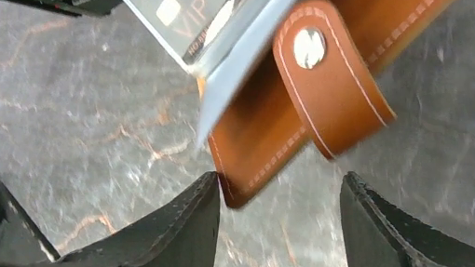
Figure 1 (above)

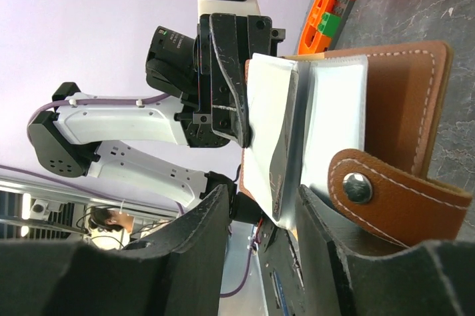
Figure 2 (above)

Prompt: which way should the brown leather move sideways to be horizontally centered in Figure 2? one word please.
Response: left

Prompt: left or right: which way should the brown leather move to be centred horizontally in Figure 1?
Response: left

